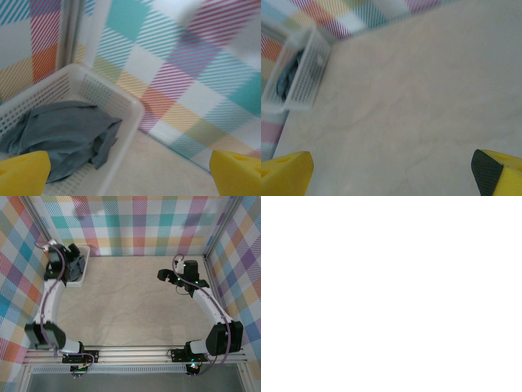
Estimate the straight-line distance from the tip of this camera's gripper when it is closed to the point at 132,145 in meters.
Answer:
0.412

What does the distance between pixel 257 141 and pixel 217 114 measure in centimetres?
13.4

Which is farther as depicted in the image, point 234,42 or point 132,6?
point 132,6

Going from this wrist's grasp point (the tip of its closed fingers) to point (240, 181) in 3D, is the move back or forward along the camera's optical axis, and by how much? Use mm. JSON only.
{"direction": "back", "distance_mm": 23}

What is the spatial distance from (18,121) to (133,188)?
1.051 feet

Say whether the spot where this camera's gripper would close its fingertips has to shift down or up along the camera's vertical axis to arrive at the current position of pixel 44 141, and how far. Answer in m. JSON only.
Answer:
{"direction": "down", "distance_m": 0.048}

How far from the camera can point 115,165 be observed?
326 mm

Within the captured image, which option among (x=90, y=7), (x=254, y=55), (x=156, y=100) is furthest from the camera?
(x=156, y=100)

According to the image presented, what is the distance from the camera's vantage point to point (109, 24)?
38.8cm

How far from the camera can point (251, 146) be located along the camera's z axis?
17.20 inches

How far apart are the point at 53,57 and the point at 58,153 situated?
0.268m

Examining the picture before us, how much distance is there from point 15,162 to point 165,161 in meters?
0.486

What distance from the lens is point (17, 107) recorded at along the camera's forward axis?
0.337 m

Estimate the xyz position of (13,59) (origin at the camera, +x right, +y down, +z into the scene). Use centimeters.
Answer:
(-22.7, -7.8, 31.3)

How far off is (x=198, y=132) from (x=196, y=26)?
0.298 metres

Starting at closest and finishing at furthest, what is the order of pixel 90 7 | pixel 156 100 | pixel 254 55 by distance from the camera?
pixel 254 55 → pixel 90 7 → pixel 156 100

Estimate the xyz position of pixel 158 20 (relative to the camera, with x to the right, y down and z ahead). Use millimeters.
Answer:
(66, -168, 342)

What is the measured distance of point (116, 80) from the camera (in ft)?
1.560

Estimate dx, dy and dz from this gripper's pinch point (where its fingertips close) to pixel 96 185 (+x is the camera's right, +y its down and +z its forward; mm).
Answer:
(-61, 133, 213)

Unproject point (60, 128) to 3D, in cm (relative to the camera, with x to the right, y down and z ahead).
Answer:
(-13.9, 6.1, 32.7)

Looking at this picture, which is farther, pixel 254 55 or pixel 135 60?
pixel 135 60

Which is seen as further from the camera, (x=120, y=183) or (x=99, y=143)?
(x=120, y=183)

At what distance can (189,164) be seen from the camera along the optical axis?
0.526 meters

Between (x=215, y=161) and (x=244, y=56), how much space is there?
32.3cm

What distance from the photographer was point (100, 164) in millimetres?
364

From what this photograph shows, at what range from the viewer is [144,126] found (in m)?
0.545

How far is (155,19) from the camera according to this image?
1.127 ft
